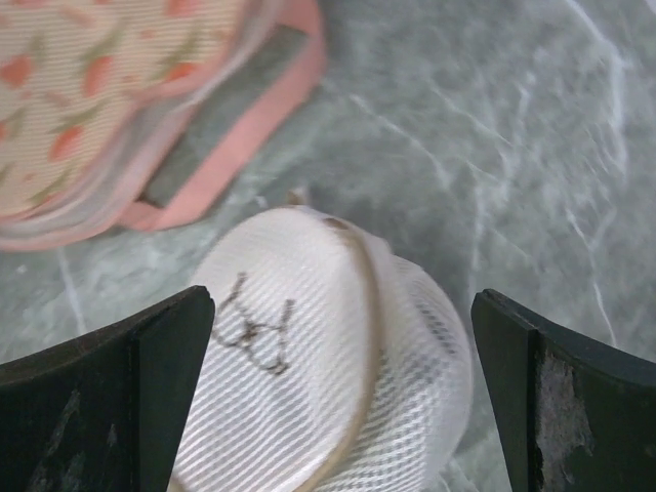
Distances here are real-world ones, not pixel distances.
Operator: Could you work out the distance between the spot at pixel (16, 455) and the spot at pixel (39, 411)?
Robot: 0.7 cm
Operator: Which is further off, the spot at pixel (404, 273) or the spot at pixel (424, 193)?
Robot: the spot at pixel (424, 193)
Operator: Distance, the spot at pixel (335, 276) to the spot at pixel (206, 126)?
Robot: 15.7 cm
